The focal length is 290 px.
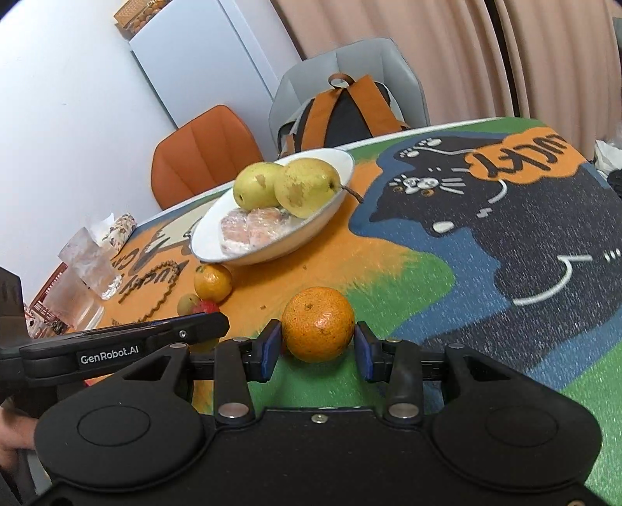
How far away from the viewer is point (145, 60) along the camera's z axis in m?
0.892

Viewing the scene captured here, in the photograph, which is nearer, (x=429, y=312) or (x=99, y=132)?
(x=429, y=312)

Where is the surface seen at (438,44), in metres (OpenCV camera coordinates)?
(0.565, -1.006, 1.019)

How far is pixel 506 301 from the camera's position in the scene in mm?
155

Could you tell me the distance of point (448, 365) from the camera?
8.2 cm

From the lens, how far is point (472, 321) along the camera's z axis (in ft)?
0.518

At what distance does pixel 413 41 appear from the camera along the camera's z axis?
3.424ft

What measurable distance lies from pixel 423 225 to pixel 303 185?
0.114 metres

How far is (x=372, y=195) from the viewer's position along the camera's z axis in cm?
30.7

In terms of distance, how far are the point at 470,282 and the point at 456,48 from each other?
142.4 centimetres

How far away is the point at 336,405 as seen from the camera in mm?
156

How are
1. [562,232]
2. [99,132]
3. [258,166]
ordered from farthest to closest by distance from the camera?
[99,132]
[258,166]
[562,232]

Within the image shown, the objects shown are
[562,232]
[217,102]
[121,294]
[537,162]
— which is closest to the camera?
[562,232]

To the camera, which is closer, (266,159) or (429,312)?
(429,312)

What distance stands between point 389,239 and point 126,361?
0.705 ft

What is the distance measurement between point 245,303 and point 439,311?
169 millimetres

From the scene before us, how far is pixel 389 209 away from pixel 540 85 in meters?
1.476

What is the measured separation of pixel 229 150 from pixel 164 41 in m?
0.610

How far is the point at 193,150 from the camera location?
1.061m

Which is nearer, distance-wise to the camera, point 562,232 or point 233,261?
point 562,232

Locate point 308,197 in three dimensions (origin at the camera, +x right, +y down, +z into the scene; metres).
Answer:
(-0.010, -0.055, 0.265)

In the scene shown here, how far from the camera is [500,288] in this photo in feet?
0.539

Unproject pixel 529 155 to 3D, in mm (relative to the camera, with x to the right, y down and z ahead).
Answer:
(233, -112, 246)
